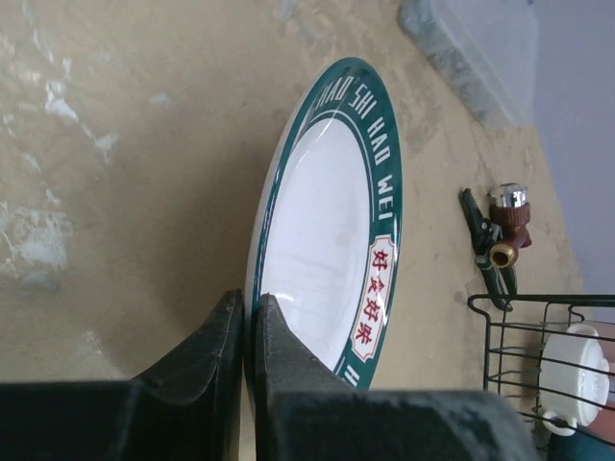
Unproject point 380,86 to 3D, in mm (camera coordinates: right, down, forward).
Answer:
(36, -72, 210)

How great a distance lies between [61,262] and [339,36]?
0.242 m

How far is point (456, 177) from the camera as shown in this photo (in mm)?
434

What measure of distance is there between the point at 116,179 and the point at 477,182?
0.393 metres

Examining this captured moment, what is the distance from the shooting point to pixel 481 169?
479 millimetres

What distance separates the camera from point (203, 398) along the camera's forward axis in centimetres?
6.2

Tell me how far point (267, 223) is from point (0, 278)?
0.362 ft

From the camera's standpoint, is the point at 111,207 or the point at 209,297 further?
the point at 209,297

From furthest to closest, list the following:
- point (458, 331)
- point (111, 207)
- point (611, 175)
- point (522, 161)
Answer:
point (611, 175), point (522, 161), point (458, 331), point (111, 207)

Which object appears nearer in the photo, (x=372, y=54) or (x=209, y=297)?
(x=209, y=297)

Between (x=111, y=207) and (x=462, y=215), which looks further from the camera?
(x=462, y=215)

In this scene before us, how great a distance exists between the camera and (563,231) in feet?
2.316

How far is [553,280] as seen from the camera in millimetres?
658

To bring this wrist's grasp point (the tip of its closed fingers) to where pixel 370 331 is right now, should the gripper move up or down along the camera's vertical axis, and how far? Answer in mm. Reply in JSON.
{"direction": "down", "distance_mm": 38}

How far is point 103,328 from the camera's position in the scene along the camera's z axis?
0.178 meters

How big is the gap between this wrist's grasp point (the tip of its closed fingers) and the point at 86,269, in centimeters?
8.2

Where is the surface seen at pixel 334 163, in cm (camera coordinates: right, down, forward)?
(1.3, -3.3, 20.5)

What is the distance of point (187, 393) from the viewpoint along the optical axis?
0.065 metres

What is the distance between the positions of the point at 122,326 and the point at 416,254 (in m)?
0.261

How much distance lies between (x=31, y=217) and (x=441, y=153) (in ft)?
1.165

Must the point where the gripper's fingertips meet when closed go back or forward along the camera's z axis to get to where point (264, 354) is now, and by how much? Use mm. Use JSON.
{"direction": "back", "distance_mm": 59}

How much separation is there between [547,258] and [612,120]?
203mm

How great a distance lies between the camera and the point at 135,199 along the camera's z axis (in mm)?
190

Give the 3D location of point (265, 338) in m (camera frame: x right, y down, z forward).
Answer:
(-0.010, 0.026, 0.098)

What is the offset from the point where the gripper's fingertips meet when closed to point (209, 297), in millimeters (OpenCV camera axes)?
(-33, 11, 72)

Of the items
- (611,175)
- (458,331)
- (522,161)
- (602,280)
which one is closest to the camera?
(458,331)

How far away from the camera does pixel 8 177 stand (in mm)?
153
